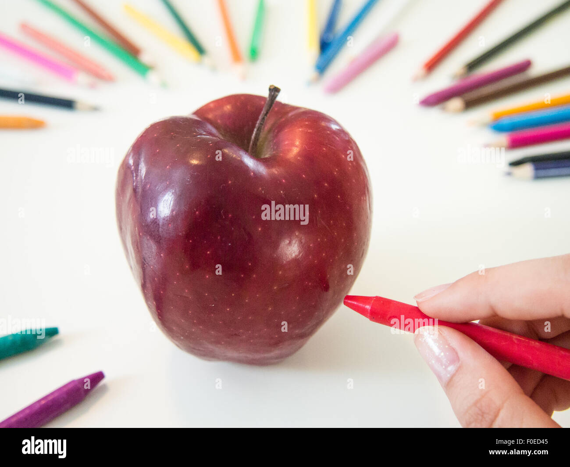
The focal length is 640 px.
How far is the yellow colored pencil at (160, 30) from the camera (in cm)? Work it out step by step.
Edges: (123, 5), (201, 60)
Actual size across the view ~ 5.9 cm
Apparent size = sqrt((201 - 123)**2 + (60 - 5)**2) = 95 px
Depth = focal length * actual size / apparent size = 640 * 5.9 / 95 = 39.7 cm
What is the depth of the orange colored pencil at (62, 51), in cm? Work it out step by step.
Edges: (20, 25), (114, 80)
Actual size across the view ~ 6.4 cm
Apparent size = sqrt((114 - 20)**2 + (80 - 25)**2) = 109 px
Depth = focal length * actual size / apparent size = 640 * 6.4 / 109 = 37.6 cm
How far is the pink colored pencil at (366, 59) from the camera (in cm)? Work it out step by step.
Edges: (324, 91), (398, 33)
Actual size across the view ~ 5.5 cm
Apparent size = sqrt((398 - 324)**2 + (91 - 33)**2) = 94 px
Depth = focal length * actual size / apparent size = 640 * 5.5 / 94 = 37.4 cm
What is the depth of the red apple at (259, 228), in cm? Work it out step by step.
Edges: (244, 93), (244, 364)
Actual size across the view ~ 8.1 cm
Apparent size = 364 - 93 = 271 px
Depth = focal length * actual size / apparent size = 640 * 8.1 / 271 = 19.1 cm
